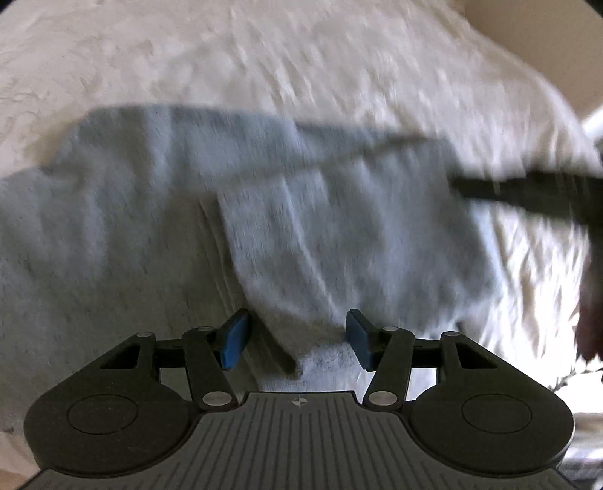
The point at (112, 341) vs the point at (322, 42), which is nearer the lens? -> point at (112, 341)
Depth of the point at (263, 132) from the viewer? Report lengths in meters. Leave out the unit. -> 0.201
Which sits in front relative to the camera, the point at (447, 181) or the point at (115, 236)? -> point at (115, 236)
